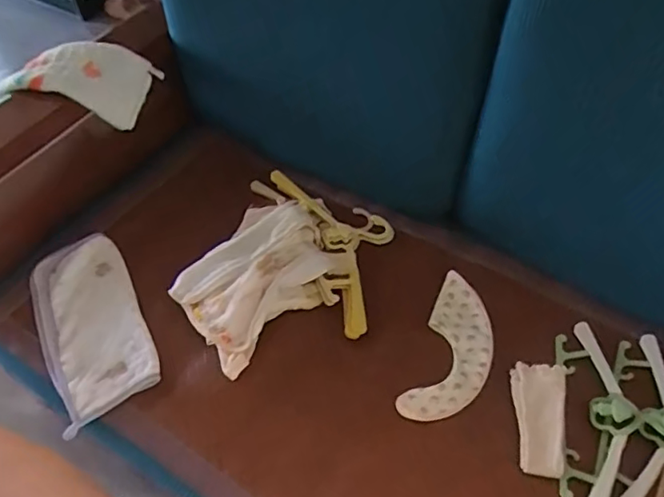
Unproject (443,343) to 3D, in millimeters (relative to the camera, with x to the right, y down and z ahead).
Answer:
(146, 124, 721)

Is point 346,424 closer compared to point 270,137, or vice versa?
point 346,424

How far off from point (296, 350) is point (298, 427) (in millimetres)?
96

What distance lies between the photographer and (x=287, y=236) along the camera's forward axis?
739 millimetres

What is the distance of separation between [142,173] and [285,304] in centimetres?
30.6

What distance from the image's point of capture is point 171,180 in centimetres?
82.4

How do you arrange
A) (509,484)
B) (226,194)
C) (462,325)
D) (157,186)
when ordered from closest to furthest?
(509,484) → (462,325) → (157,186) → (226,194)

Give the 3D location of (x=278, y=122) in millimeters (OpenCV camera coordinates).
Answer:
(-81, -192, 841)

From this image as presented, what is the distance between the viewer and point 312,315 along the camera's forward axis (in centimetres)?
73.7

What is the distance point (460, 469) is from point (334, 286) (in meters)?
0.273

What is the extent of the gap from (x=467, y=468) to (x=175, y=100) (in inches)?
23.56

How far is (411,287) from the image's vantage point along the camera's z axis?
30.10 inches

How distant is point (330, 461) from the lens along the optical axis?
65.7cm

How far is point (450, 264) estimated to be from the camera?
0.796 m

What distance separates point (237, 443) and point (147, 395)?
0.125m

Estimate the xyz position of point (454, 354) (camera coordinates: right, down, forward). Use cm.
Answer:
(15.7, 13.7, 71.1)

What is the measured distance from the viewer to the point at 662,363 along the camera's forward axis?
2.355 feet

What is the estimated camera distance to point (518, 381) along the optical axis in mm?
687

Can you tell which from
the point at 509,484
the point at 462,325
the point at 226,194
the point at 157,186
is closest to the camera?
the point at 509,484

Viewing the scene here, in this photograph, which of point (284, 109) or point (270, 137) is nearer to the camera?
point (284, 109)

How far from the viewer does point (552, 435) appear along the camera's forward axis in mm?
658

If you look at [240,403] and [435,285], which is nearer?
[240,403]

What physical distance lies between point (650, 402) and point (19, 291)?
0.854 m
